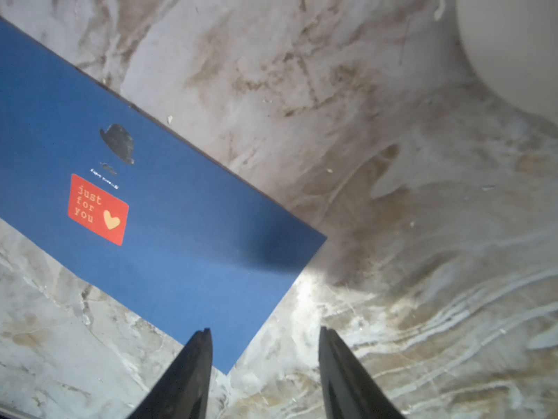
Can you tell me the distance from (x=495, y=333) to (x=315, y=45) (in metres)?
0.136

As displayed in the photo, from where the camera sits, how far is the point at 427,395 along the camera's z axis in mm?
126

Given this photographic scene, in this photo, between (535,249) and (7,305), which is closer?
(535,249)

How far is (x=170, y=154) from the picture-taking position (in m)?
0.110

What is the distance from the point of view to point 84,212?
0.426 feet

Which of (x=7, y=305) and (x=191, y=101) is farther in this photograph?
(x=7, y=305)

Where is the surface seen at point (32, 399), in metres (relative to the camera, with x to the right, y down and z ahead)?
(-0.233, 0.167, 0.208)

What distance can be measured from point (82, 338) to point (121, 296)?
0.207 ft

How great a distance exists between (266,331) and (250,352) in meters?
0.020

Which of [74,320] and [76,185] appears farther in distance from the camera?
[74,320]

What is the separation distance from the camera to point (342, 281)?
11.5 cm

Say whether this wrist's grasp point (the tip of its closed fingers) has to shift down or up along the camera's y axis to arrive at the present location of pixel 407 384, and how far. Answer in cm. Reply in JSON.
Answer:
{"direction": "down", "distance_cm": 3.4}

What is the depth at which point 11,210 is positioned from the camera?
140mm

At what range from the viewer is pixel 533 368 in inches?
4.37

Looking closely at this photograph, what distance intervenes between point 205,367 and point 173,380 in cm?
2.2

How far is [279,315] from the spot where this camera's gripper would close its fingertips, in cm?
3.2

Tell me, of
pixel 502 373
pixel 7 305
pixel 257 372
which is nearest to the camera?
pixel 502 373

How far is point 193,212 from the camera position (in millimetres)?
117

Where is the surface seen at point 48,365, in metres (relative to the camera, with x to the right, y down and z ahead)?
(-0.193, 0.122, 0.185)

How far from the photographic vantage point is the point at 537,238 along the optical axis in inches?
3.72

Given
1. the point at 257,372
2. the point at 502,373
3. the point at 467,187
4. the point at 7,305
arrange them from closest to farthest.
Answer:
the point at 467,187 → the point at 502,373 → the point at 257,372 → the point at 7,305

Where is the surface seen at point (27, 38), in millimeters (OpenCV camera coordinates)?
(-120, -76, 104)

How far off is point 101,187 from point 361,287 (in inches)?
5.64

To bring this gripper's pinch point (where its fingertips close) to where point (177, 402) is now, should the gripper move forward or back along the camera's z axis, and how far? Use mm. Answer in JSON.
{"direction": "back", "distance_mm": 33}

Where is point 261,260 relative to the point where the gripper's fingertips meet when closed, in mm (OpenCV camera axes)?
(-4, -26, 24)

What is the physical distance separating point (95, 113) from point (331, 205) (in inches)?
4.76

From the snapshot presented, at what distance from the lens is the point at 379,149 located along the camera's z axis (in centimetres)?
9.4
